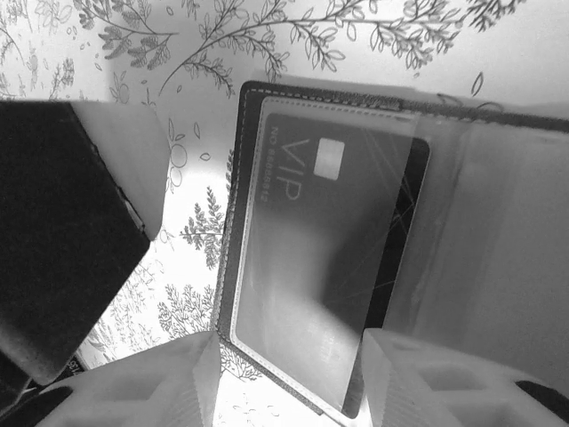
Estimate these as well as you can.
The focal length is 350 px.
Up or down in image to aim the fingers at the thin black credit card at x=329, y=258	up
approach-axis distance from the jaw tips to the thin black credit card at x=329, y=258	2.6 centimetres
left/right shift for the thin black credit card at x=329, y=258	1.3 centimetres right
